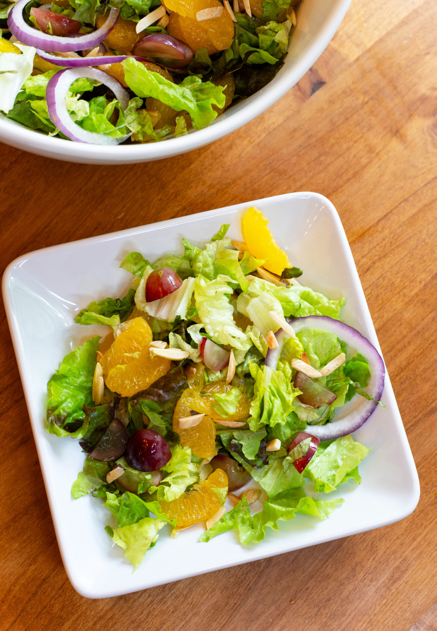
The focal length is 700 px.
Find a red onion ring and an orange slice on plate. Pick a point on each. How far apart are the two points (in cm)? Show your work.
Red onion ring: at (360, 348), depth ≈ 36.7 cm
Orange slice on plate: at (263, 241), depth ≈ 36.6 cm
Gap in the image plane ≈ 7.5 cm
Depth gap = 36.7 - 36.6 = 0.1 cm
Straight-line distance = sqrt(gap in the image plane^2 + depth gap^2) = sqrt(7.5^2 + 0.1^2) = 7.5 cm
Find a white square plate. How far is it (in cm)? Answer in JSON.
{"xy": [57, 334], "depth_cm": 37.0}
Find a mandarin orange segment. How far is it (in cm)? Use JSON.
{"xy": [132, 361], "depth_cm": 34.9}
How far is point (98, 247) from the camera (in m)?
0.361
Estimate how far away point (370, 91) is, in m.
0.396
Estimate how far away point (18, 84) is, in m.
0.299
